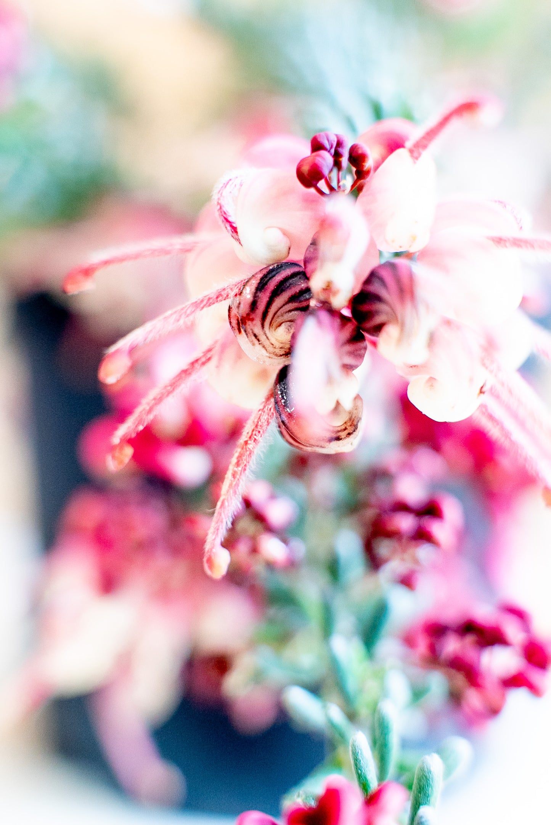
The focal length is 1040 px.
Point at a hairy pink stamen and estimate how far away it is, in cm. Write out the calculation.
Pixel: (236, 487)
Edge pixels: (208, 572), (270, 389)
Size in the image = √((270 − 208)² + (572 − 389)²) = 193 px
Real size ≈ 1.6 cm
Depth = focal length × real size ÷ size in the image = 1040 × 1.6 ÷ 193 = 8.6 cm
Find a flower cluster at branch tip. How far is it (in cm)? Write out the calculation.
Pixel: (408, 514)
Edge pixels: (407, 585), (412, 453)
Size in the image = √((412 − 407)² + (585 − 453)²) = 132 px
Real size ≈ 1.4 cm
Depth = focal length × real size ÷ size in the image = 1040 × 1.4 ÷ 132 = 11.0 cm
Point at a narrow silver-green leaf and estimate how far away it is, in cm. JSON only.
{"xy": [385, 737], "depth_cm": 9.3}
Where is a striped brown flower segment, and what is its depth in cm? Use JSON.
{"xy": [270, 311], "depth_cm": 7.9}
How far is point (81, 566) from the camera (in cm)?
14.8
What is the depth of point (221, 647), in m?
0.139
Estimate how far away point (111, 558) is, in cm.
13.9
